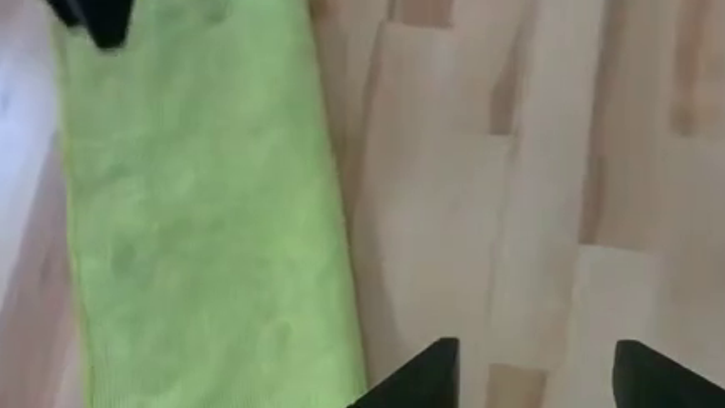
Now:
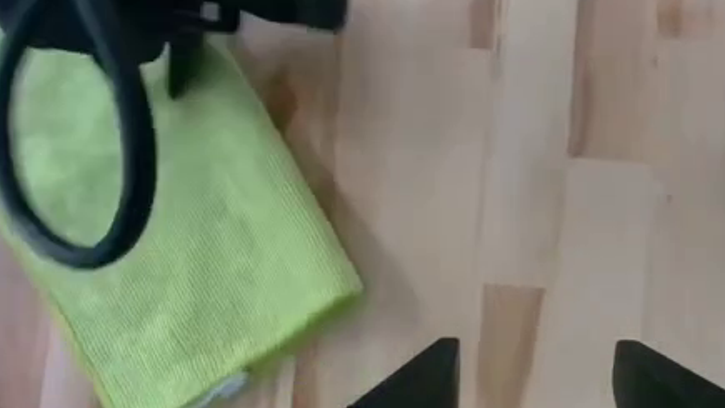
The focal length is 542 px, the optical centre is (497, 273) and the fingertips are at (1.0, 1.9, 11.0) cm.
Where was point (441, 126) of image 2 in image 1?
[457, 207]
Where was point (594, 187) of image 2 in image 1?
[603, 275]
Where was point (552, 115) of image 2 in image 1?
[565, 203]
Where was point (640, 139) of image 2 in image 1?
[651, 230]
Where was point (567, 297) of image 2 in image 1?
[572, 380]
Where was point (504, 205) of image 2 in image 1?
[513, 287]
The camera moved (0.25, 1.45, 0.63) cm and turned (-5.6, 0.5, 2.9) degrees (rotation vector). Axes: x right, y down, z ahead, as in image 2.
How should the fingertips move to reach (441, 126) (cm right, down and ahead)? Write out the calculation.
Same point in image 1: (457, 207)
Lens distortion: small
Without the rotation = (457, 207) rotated by (5.6, -0.5, -2.9) degrees = (447, 155)
Disparity in y = 155 - 126 = 29 px
Pixels from centre = 155 - 273 = -118 px
Depth = (focal length * move down - pixels from centre * move ahead) / disparity = (542 * 1.45 - (-118) * 0.63) / 29 = (785.9 - (-74.34)) / 29 = 860.24 / 29 = 29.7 cm
Right of the camera = (x - centre x) * depth / focal length = (441 - 497) * 29.7 / 542 = -3.1 cm
Down from the camera = (y - centre y) * depth / focal length = (126 - 273) * 29.7 / 542 = -8.1 cm
From the fingertips = (right, down, depth) - fingertips = (-3.1, -8.1, 29.7) - (1.0, 1.9, 11.0) = (-4.1, -10.0, 18.7) cm
Between the fingers? no
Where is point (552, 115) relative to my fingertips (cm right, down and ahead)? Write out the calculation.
Same point in image 1: (565, 203)
Lens distortion: small
Without the rotation = (565, 203) rotated by (5.6, -0.5, -2.9) degrees = (556, 145)
Disparity in y = 145 - 115 = 30 px
Pixels from centre = 145 - 273 = -128 px
Depth = (focal length * move down - pixels from centre * move ahead) / disparity = (542 * 1.45 - (-128) * 0.63) / 30 = (785.9 - (-80.64)) / 30 = 866.54 / 30 = 28.9 cm
Right of the camera = (x - centre x) * depth / focal length = (552 - 497) * 28.9 / 542 = 2.9 cm
Down from the camera = (y - centre y) * depth / focal length = (115 - 273) * 28.9 / 542 = -8.4 cm
From the fingertips = (right, down, depth) - fingertips = (2.9, -8.4, 28.9) - (1.0, 1.9, 11.0) = (1.9, -10.3, 17.9) cm
Between the fingers? no
